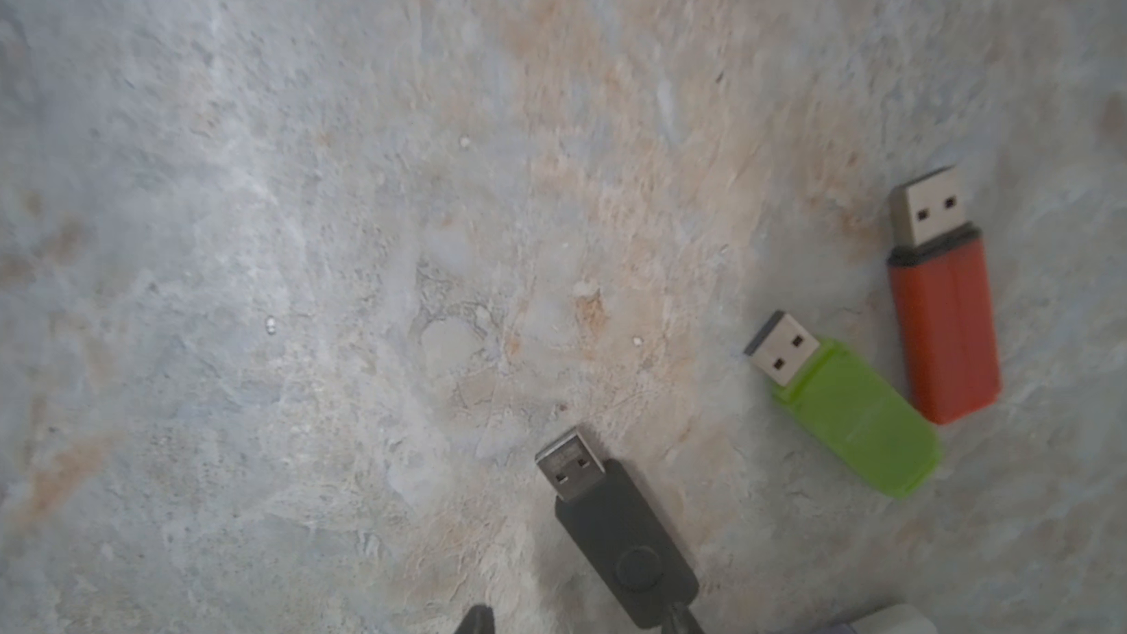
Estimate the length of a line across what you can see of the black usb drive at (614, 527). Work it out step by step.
Physical size ≈ 1.9 cm
Endpoints: (581, 551), (648, 504)
Size in the image = √((648 - 581)² + (551 - 504)²) = 82 px
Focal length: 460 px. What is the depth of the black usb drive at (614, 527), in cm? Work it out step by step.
Depth = focal length × physical size / size in the image = 460 × 1.9 / 82 = 10.7 cm
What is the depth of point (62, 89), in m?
0.087
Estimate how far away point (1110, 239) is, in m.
0.113
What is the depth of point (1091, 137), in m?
0.107
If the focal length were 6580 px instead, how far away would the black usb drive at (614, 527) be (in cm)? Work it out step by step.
Depth = focal length × physical size / size in the image = 6580 × 1.9 / 82 = 152.5 cm
